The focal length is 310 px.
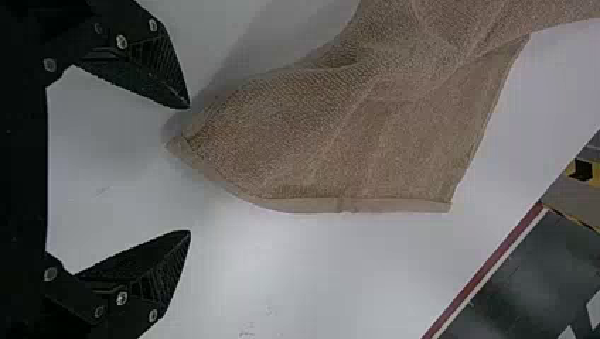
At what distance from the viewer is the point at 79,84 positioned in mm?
167

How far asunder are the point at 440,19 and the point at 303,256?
0.766 feet

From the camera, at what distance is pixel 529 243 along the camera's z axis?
2822 mm

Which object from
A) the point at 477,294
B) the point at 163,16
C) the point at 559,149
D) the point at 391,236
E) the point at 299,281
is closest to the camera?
the point at 163,16

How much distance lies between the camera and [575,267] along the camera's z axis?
3.793m

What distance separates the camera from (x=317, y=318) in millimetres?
340

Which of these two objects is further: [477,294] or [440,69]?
[477,294]

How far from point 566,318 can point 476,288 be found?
339.1cm

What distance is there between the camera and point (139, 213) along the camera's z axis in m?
0.207

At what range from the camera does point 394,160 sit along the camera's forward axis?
0.956 ft

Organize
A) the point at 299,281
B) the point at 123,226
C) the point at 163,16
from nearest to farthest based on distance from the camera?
the point at 163,16 → the point at 123,226 → the point at 299,281

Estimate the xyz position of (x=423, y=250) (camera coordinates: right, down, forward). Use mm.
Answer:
(150, 104, 386)

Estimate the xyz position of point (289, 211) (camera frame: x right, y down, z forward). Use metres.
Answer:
(-0.012, 0.035, 0.252)

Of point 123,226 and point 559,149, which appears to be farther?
point 559,149

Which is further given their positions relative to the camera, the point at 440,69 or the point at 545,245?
the point at 545,245

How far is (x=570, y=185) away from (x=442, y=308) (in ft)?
6.961

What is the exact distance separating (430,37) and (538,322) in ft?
17.166

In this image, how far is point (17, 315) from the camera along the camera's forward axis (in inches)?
3.85

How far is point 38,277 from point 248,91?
0.469ft

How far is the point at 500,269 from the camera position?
2.739 meters

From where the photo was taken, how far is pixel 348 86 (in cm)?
20.3

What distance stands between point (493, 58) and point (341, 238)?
0.228 metres

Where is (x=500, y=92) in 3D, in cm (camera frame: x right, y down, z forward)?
(20.7, -8.0, 32.2)
